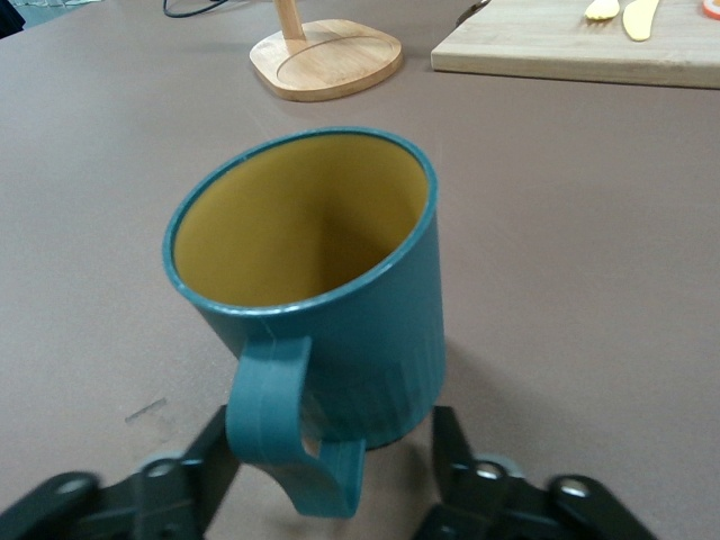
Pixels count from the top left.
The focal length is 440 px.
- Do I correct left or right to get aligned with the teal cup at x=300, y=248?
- I'm going with left.
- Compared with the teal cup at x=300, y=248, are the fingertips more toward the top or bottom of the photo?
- The fingertips are nearer the bottom of the photo than the teal cup at x=300, y=248.
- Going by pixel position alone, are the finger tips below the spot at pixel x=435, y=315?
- Yes.
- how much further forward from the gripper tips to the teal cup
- The teal cup: 0.02 metres.
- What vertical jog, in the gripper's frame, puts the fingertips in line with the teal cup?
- 0.07 metres up relative to the gripper axis.
